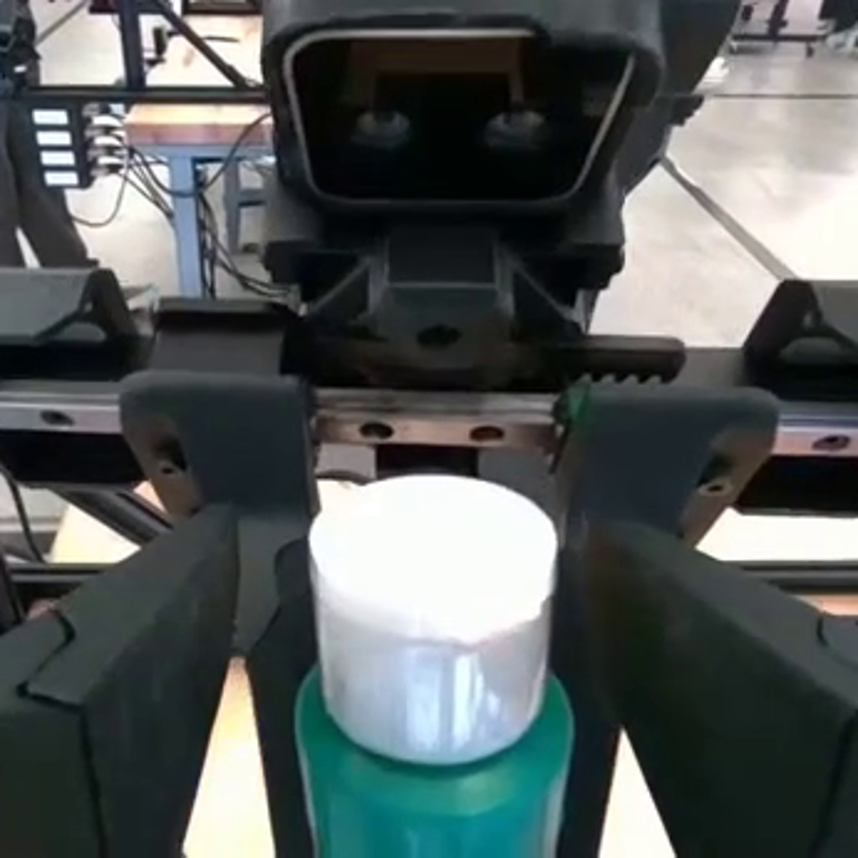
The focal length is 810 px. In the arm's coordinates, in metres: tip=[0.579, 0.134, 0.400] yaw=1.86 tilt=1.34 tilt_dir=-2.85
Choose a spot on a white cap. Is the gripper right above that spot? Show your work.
White cap: at (432, 546)
Where the gripper would land: (421, 541)
Error right in the picture ~ 0.000 m
Error up in the picture ~ -0.016 m
Picture right, in the arm's axes = (cos(yaw), sin(yaw)) = (cos(1.86), sin(1.86)) = (-0.285, 0.958)
Picture up, in the arm's axes = (-sin(yaw), cos(yaw)) = (-0.958, -0.285)
Move = error right * picture right + error up * picture up = 0.000 * (-0.285, 0.958) + (-0.016) * (-0.958, -0.285) = (0.015, 0.005) m
Target = tip + move = (0.579, 0.134) + (0.015, 0.005) = (0.594, 0.139) m
Length of the move = sqrt(0.015**2 + 0.005**2) = 0.016 m
Lined up (within 0.02 m)? 0.016 < 0.02, so yes
